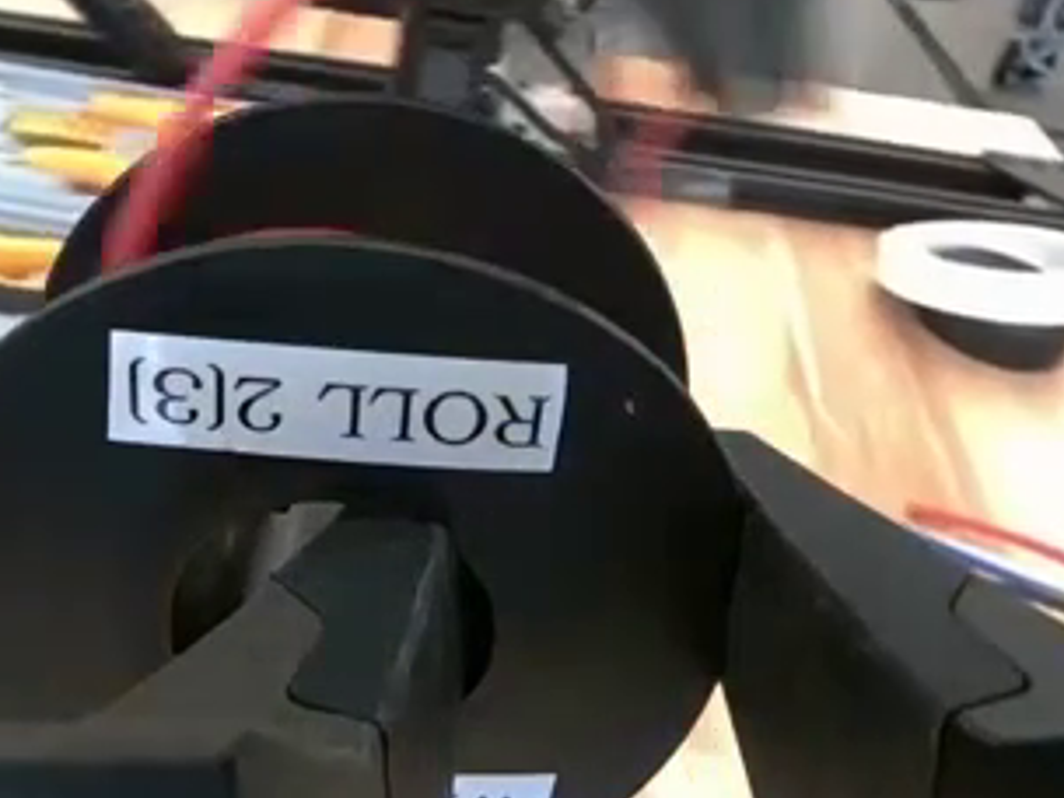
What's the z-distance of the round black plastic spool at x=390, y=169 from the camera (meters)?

~0.110 meters.

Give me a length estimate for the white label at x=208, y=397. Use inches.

~1.4 inches.

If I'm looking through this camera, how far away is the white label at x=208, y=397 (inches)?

~3.4 inches.

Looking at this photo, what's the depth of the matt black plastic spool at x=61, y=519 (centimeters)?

~9.0 centimeters.

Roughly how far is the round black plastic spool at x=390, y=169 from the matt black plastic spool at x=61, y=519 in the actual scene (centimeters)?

~4.4 centimeters.

